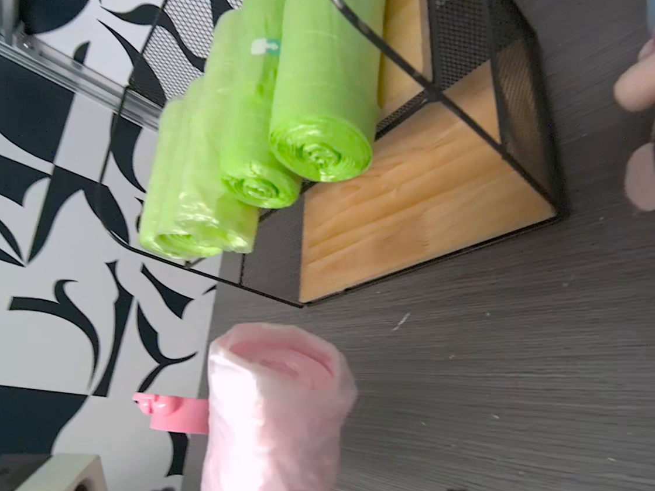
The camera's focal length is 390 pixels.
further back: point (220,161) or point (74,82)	point (74,82)
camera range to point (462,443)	286 millimetres
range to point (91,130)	689 millimetres
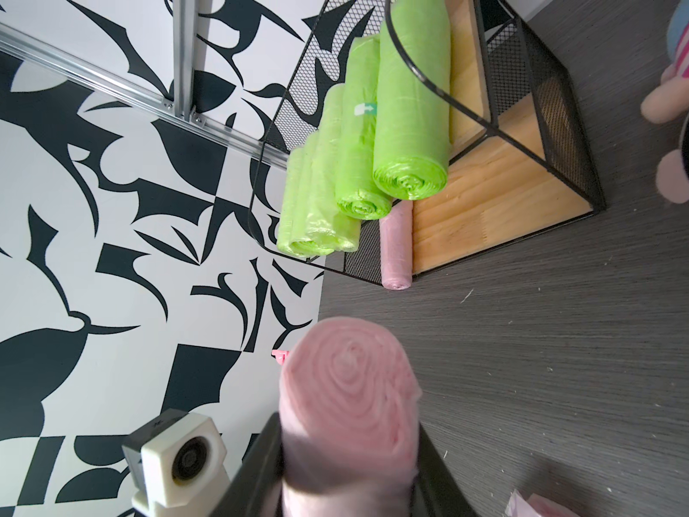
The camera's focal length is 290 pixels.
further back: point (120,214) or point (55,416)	point (120,214)
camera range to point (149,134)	657 millimetres
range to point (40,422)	503 millimetres
